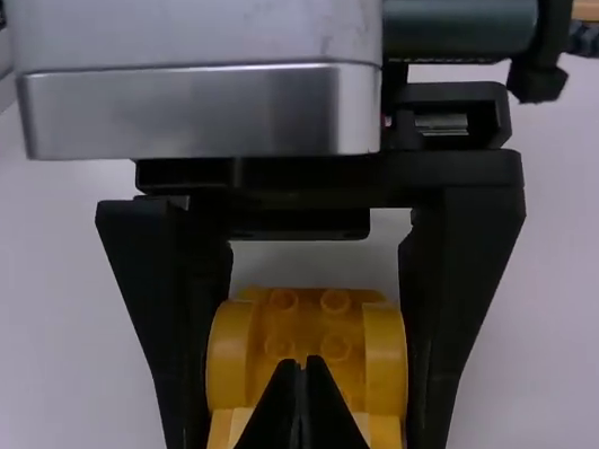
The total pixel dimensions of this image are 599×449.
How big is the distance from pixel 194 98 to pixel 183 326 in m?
0.061

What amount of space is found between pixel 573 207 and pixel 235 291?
0.480 feet

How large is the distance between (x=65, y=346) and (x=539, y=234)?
18.6cm

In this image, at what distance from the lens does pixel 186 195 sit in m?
0.105

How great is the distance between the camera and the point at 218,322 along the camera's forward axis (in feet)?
0.369

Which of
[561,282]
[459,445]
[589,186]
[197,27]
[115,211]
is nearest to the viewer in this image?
[197,27]

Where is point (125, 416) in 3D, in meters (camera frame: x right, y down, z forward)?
(-0.055, 0.060, 0.138)

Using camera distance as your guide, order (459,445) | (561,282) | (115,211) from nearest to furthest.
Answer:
(115,211) < (459,445) < (561,282)

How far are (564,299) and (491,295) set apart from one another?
7.9 cm

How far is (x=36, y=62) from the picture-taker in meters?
0.067

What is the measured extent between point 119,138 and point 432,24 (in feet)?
0.185

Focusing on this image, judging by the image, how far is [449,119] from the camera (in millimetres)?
105

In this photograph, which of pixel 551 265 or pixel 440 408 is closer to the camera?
pixel 440 408

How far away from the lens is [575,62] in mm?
271

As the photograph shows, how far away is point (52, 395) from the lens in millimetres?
145

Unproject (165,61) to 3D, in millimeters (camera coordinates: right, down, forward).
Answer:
(-20, -24, 64)

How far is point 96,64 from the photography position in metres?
0.066

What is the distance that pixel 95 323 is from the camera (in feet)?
0.535

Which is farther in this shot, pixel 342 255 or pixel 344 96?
pixel 342 255

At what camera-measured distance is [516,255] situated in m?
0.172

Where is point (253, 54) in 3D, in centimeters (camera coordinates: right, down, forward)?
(-0.6, -2.4, 6.2)

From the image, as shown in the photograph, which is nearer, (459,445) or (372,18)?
(372,18)
